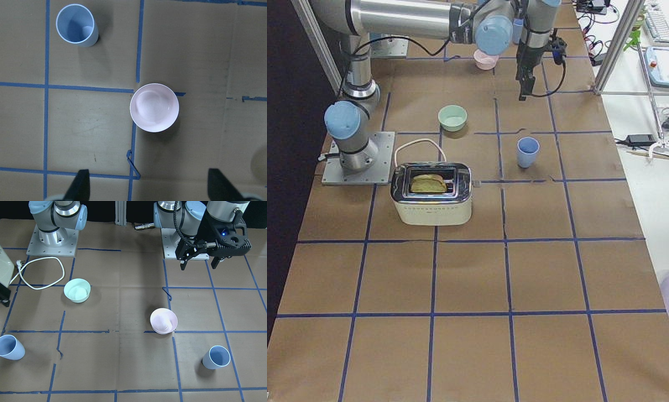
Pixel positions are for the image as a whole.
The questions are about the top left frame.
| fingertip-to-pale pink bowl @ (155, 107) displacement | Right 41 mm, up 4 mm, forward 353 mm |
